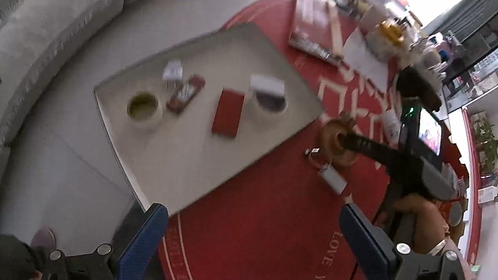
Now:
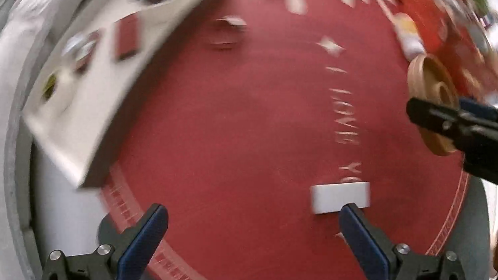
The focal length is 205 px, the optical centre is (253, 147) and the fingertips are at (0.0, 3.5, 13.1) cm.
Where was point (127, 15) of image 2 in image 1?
[235, 92]
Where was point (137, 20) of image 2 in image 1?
[243, 106]
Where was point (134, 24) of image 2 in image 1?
[240, 108]
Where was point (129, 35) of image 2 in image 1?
[232, 116]
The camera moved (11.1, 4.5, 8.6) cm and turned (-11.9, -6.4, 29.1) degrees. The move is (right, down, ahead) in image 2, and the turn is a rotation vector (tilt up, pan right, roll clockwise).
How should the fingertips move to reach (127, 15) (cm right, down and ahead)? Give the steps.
Same point in image 1: (235, 92)
Lens distortion: too large to triangulate
Estimated depth ≈ 17.9 cm
Right of the camera ≈ -15.6 cm
Down from the camera ≈ -16.4 cm
From the fingertips = (right, down, depth) - fingertips = (-15.6, -16.4, 17.9) - (0.0, 3.5, 13.1) = (-15.6, -19.9, 4.8) cm
Between the fingers? no
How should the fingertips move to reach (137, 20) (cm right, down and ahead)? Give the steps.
Same point in image 1: (243, 106)
Lens distortion: too large to triangulate
Estimated depth ≈ 18.0 cm
Right of the camera ≈ -13.8 cm
Down from the camera ≈ -15.2 cm
From the fingertips = (right, down, depth) - fingertips = (-13.8, -15.2, 18.0) - (0.0, 3.5, 13.1) = (-13.8, -18.7, 4.9) cm
Between the fingers? no
